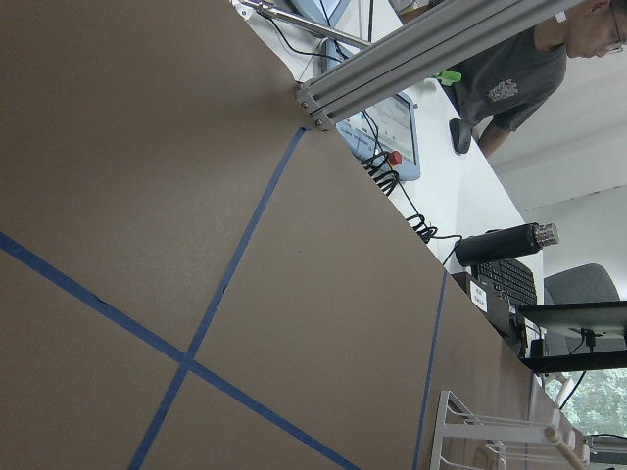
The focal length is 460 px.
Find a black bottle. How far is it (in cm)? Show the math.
Pixel: (521, 240)
Edges: (503, 229), (509, 257)
Size in pixels = √((509 − 503)² + (257 − 229)²) = 29 px
Actual size ≈ 6.6 cm
Distance from the camera = focal length × actual size / size in pixels = 460 × 6.6 / 29 = 104.7 cm
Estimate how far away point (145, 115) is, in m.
0.439
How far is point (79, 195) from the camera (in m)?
0.374
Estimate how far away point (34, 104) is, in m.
0.364
